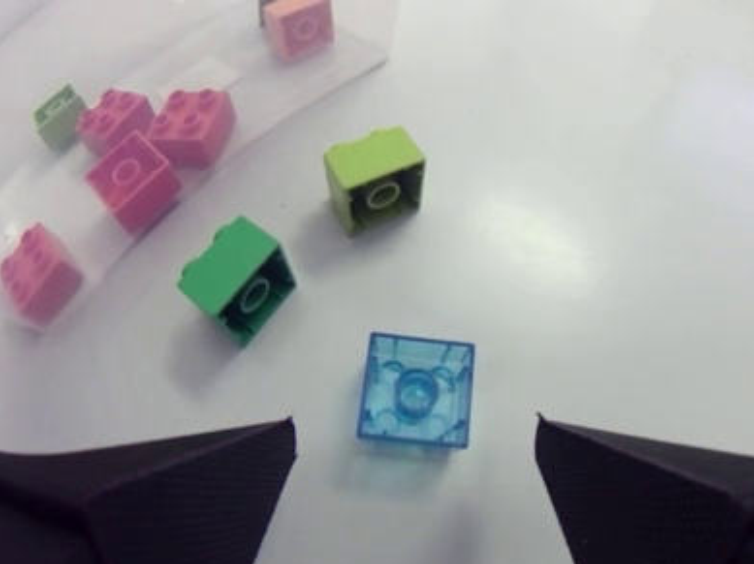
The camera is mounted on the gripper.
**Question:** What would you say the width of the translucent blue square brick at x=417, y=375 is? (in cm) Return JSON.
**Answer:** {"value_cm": 3.1}

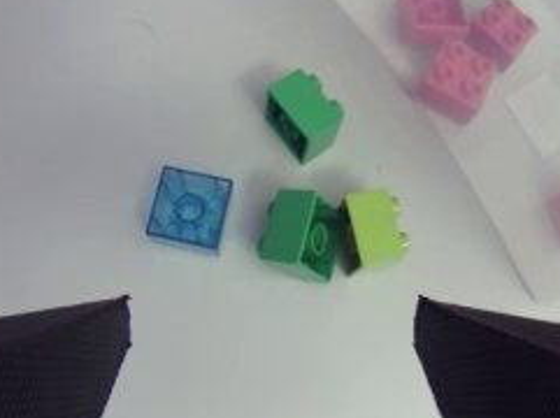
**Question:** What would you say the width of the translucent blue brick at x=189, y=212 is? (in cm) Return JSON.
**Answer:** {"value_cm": 3.2}

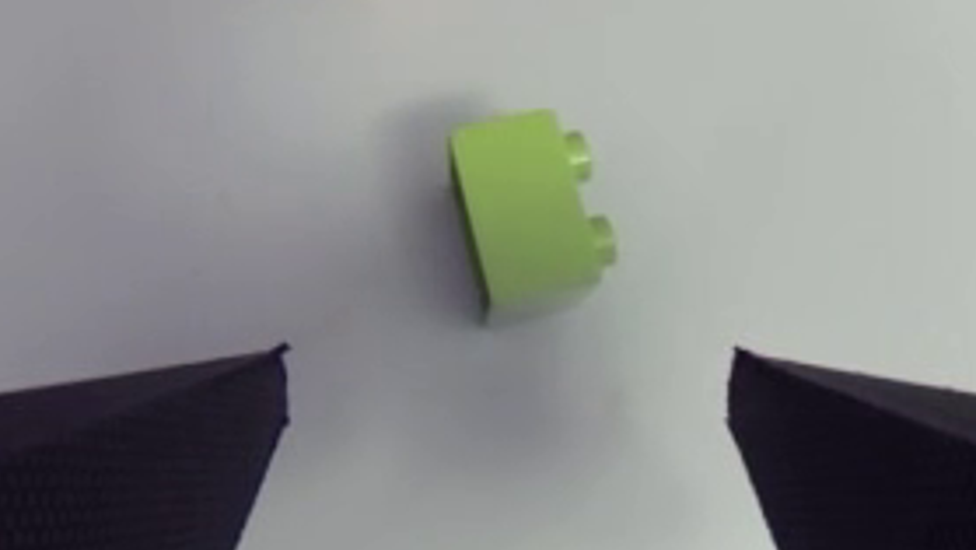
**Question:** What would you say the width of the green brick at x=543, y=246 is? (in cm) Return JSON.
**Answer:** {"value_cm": 1.9}

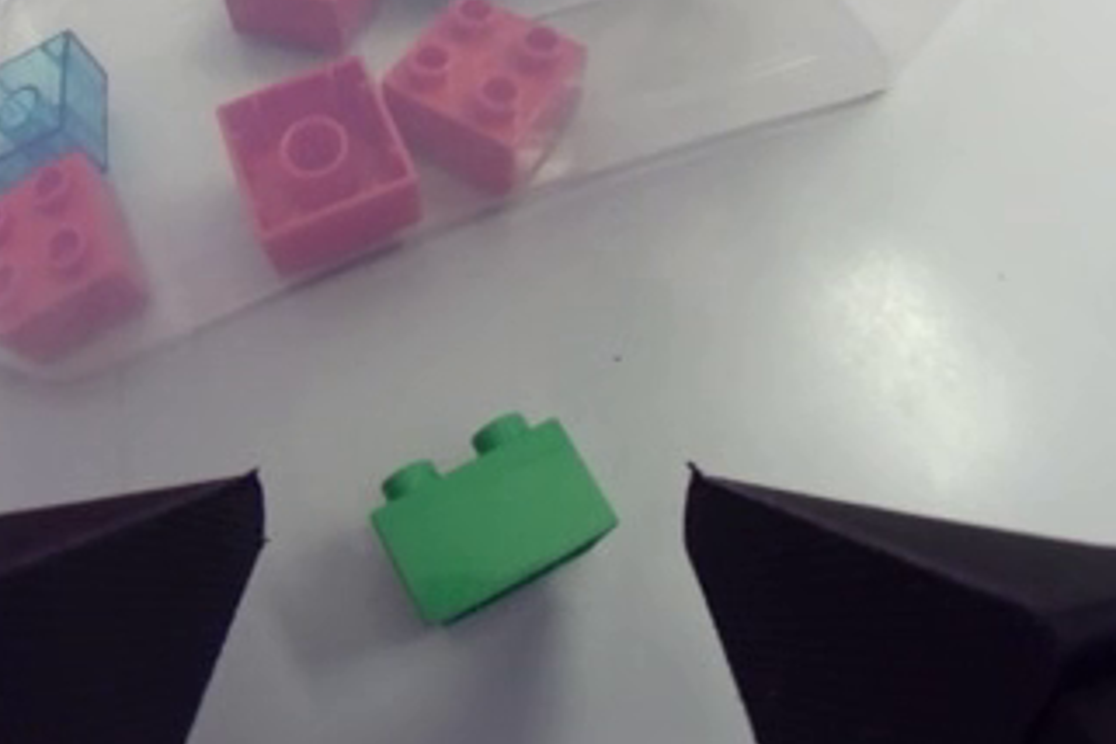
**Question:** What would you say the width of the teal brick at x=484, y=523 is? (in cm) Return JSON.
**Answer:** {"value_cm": 1.9}

